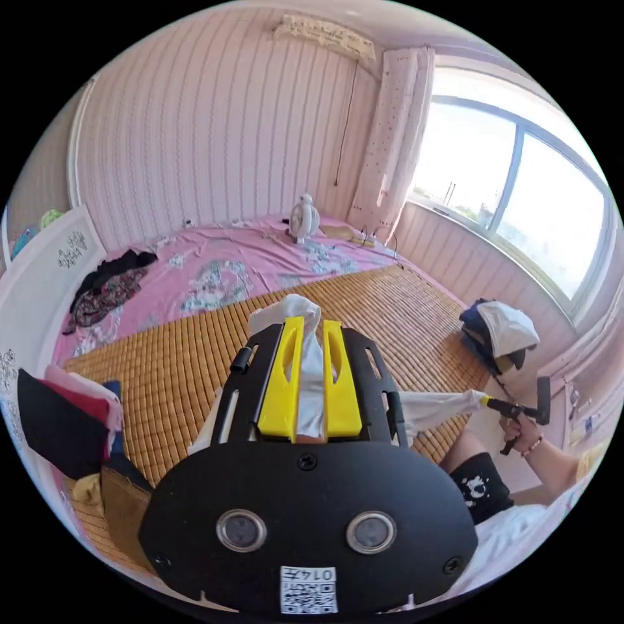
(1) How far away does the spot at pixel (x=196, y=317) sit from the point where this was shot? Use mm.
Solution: 606
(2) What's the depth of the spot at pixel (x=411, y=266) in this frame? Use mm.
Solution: 1170
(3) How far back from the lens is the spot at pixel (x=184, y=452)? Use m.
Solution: 0.298
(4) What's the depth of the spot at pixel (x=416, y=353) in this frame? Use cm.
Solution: 61.9
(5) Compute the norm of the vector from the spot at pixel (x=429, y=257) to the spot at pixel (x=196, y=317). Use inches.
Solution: 75.3
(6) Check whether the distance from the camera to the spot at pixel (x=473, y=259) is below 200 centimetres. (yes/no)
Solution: Yes.
